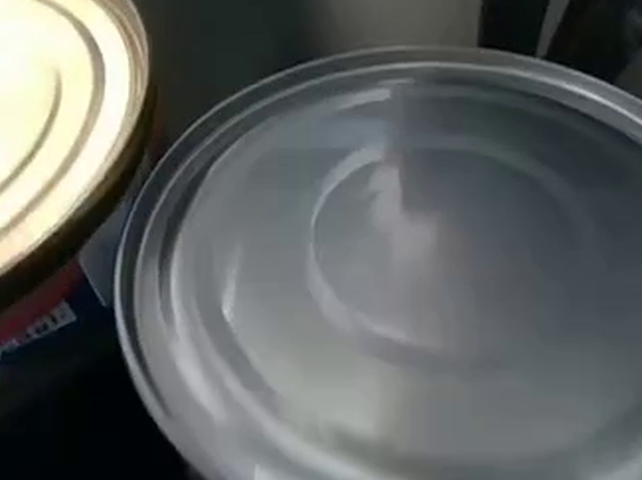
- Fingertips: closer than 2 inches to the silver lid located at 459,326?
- Yes
